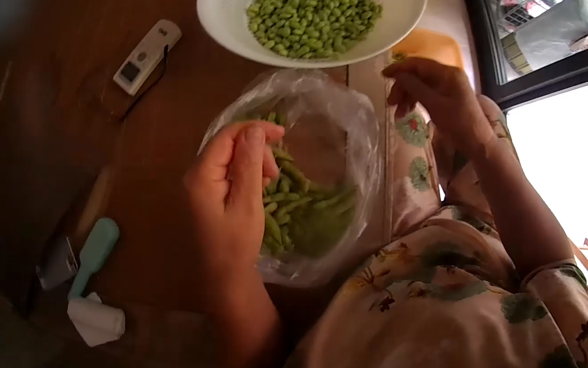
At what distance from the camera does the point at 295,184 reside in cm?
34.0

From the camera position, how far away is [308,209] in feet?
1.14

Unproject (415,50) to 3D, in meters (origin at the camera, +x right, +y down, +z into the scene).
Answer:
(0.383, -0.441, 0.758)

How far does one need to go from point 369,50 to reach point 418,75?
8.3 cm

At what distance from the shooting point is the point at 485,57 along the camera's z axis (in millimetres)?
807

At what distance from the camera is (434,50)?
69.9 cm

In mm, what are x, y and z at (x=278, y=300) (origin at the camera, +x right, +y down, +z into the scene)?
(-20, 135, 300)

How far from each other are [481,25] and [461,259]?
1.05 meters

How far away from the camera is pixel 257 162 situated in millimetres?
194

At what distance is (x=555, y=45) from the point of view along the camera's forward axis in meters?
0.62

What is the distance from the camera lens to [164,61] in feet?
1.14

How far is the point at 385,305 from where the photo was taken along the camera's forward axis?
0.841ft

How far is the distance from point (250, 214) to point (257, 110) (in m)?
0.19

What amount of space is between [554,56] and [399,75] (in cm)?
110.4

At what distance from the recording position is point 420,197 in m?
0.40

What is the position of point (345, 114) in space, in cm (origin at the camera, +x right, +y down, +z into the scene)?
(6.4, -8.9, 33.9)

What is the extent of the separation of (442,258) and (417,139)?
0.618 feet
